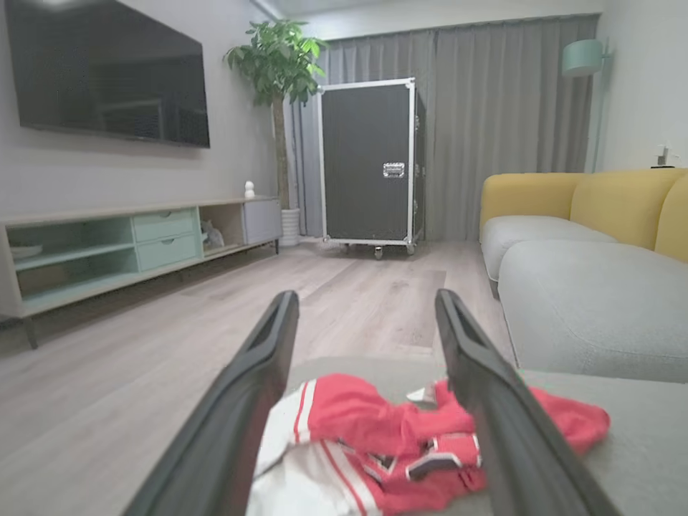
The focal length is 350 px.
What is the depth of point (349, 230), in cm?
273.2
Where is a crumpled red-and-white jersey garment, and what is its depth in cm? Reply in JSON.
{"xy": [364, 423], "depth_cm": 28.2}
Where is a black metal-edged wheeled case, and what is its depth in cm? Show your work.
Position in the image: (367, 162)
Opposite edges: (366, 82), (373, 246)
Size in pixels = sqrt((373 - 366)^2 + (246 - 82)^2) = 164 px
Physical size: about 116.7 cm
Depth = focal length * physical size / size in pixels = 350 * 116.7 / 164 = 249.1 cm
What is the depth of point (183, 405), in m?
0.986
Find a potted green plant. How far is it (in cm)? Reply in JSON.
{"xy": [279, 57], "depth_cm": 283.6}
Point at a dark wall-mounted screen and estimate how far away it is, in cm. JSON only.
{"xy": [107, 72], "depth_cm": 173.9}
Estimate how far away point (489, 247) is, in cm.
205.6
